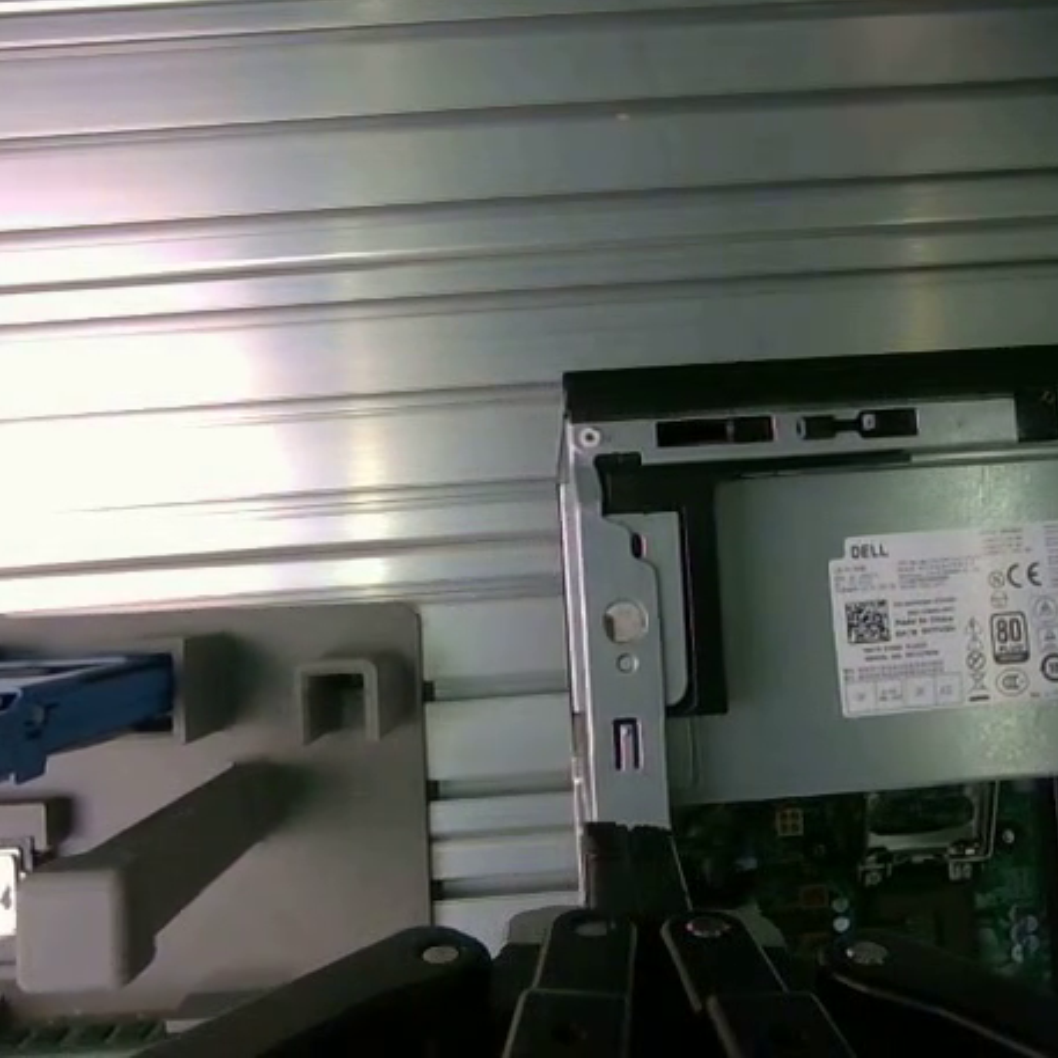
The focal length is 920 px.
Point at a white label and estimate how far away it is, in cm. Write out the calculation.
Position in the image: (1019, 612)
Opposite edges: (985, 530), (1000, 701)
Apparent size = sqrt((1000 - 985)^2 + (701 - 530)^2) = 172 px
Real size: about 4.1 cm
Depth = focal length * real size / apparent size = 920 * 4.1 / 172 = 21.9 cm
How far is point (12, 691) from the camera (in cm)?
24.1
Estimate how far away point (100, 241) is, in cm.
38.1
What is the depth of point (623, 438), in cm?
20.9
